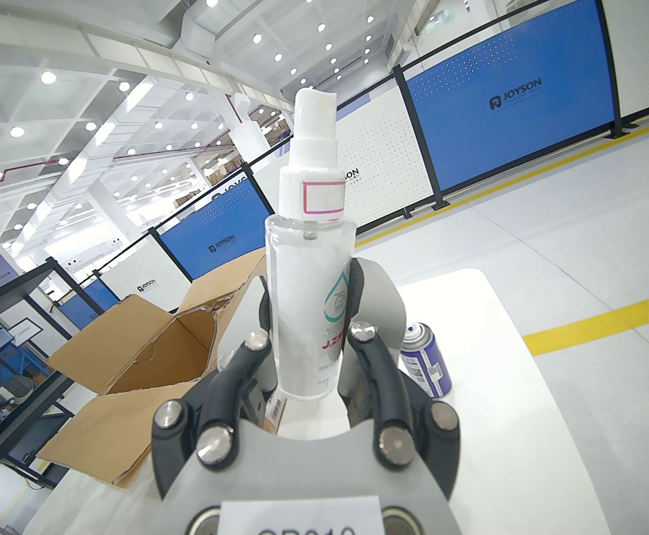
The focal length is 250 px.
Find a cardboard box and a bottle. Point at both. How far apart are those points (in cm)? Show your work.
Cardboard box: at (138, 355), depth: about 49.0 cm
Bottle: at (310, 238), depth: about 9.0 cm
Offset across the image: about 40.9 cm
Depth offset = 49.0 - 9.0 = 40.0 cm
Total distance = sqrt(offset across the image^2 + depth offset^2) = sqrt(40.9^2 + 40.0^2) = 57.2 cm
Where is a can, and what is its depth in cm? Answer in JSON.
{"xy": [422, 357], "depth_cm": 26.2}
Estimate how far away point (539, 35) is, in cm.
151.3
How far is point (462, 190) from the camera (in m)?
2.170
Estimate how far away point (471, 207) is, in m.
1.821
